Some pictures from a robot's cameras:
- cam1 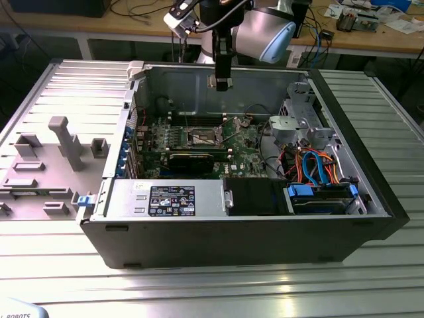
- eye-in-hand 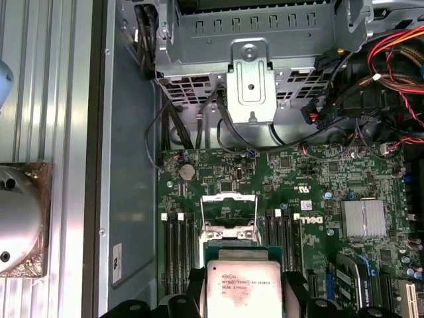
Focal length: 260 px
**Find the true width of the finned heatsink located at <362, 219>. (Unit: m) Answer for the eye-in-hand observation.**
0.047 m

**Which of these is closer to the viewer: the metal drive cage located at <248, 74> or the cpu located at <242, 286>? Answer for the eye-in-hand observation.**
The cpu

